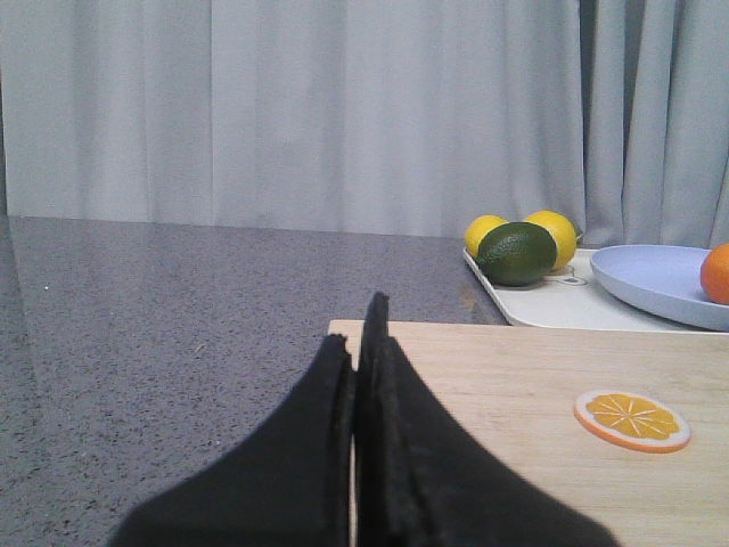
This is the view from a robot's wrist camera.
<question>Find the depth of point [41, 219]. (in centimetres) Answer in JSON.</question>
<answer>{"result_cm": 80}</answer>
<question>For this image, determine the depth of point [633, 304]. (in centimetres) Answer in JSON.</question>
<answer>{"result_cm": 51}</answer>
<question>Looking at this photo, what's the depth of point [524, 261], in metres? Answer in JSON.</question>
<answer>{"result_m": 0.55}</answer>
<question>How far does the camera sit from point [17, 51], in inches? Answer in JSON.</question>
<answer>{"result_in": 28}</answer>
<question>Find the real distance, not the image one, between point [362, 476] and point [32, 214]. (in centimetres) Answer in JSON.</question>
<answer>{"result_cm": 83}</answer>
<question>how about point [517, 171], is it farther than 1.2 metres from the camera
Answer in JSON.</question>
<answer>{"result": false}</answer>
